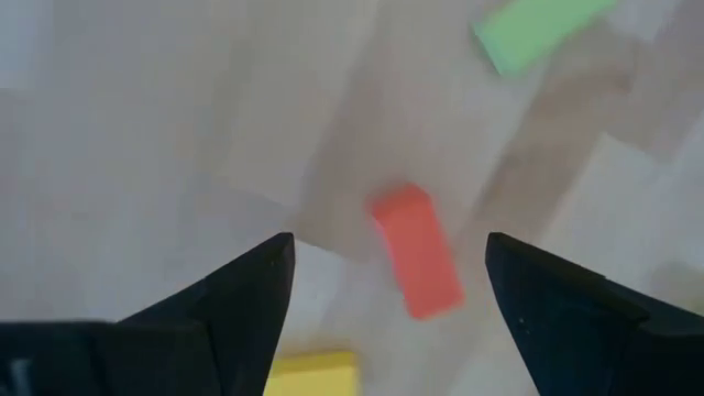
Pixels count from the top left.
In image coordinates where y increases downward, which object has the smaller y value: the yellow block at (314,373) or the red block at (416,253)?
the red block

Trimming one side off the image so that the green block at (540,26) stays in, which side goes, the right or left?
left

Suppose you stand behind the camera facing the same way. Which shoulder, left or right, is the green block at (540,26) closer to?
right

